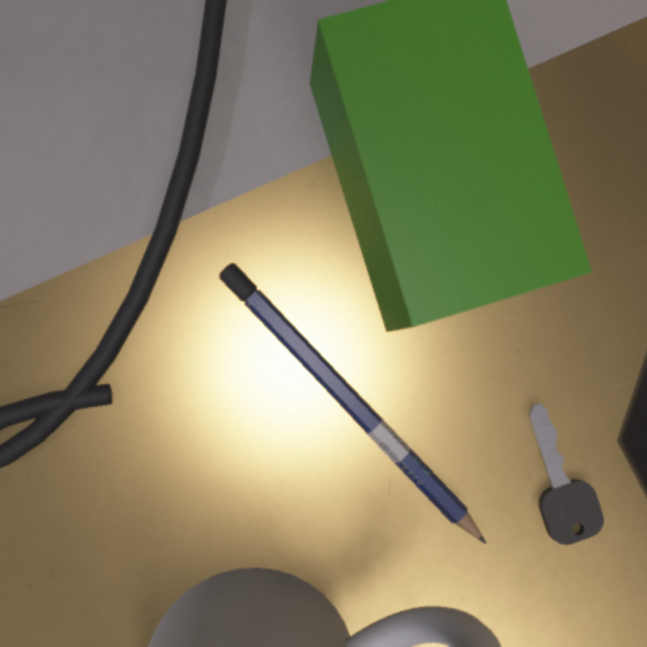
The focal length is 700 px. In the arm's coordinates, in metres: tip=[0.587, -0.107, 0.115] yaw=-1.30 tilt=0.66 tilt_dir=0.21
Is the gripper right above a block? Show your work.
Block: at (442, 157)
Where the gripper would land, going straight down: (286, 371)
Offset right in the image ≈ 0.043 m
Offset up in the image ≈ 0.058 m
Image right, in the arm's axes = (cos(yaw), sin(yaw)) = (cos(-1.30), sin(-1.30)) = (0.267, -0.964)
Image up, in the arm's axes = (-sin(yaw), cos(yaw)) = (0.964, 0.267)
Move = offset right × image right + offset up × image up = 0.043 × (0.267, -0.964) + 0.058 × (0.964, 0.267) = (0.067, -0.026) m
New position = tip + move = (0.587, -0.107) + (0.067, -0.026) = (0.654, -0.133) m
Distance to move = √(0.067² + (-0.026)²) = 0.072 m
Lined up (within 0.02 m)? 0.072 ≥ 0.02, so no
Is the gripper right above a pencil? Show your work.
Pencil: at (348, 399)
Where the gripper would land, going straight down: (286, 371)
Offset right in the image ≈ 0.020 m
Offset up in the image ≈ -0.010 m
Image right, in the arm's axes = (cos(yaw), sin(yaw)) = (cos(-1.30), sin(-1.30)) = (0.267, -0.964)
Image up, in the arm's axes = (-sin(yaw), cos(yaw)) = (0.964, 0.267)
Move = offset right × image right + offset up × image up = 0.020 × (0.267, -0.964) + (-0.010) × (0.964, 0.267) = (-0.004, -0.022) m
New position = tip + move = (0.587, -0.107) + (-0.004, -0.022) = (0.583, -0.129) m
Distance to move = √((-0.004)² + (-0.022)²) = 0.022 m
Lined up (within 0.02 m)? 0.022 ≥ 0.02, so no
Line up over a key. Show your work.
Key: at (562, 491)
Where the gripper would land, going straight down: (286, 371)
Offset right in the image ≈ 0.091 m
Offset up in the image ≈ -0.043 m
Image right, in the arm's axes = (cos(yaw), sin(yaw)) = (cos(-1.30), sin(-1.30)) = (0.267, -0.964)
Image up, in the arm's axes = (-sin(yaw), cos(yaw)) = (0.964, 0.267)
Move = offset right × image right + offset up × image up = 0.091 × (0.267, -0.964) + (-0.043) × (0.964, 0.267) = (-0.017, -0.099) m
New position = tip + move = (0.587, -0.107) + (-0.017, -0.099) = (0.570, -0.206) m
Distance to move = √((-0.017)² + (-0.099)²) = 0.100 m
Lined up before the move (within 0.02 m)? 0.100 ≥ 0.02, so no
